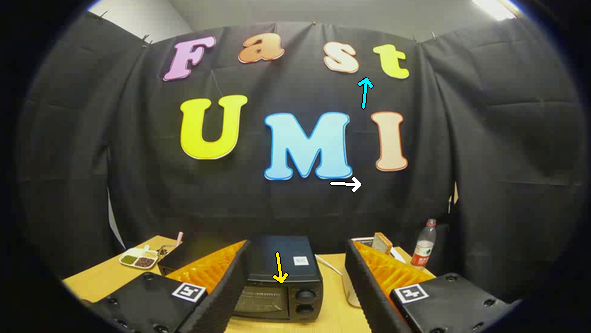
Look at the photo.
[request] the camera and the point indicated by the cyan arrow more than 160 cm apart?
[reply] No.
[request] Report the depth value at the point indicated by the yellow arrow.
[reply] 28.0 cm.
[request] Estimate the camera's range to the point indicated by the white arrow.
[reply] 76.5 cm.
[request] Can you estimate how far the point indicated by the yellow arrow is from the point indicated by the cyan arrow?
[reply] 94.4 cm.
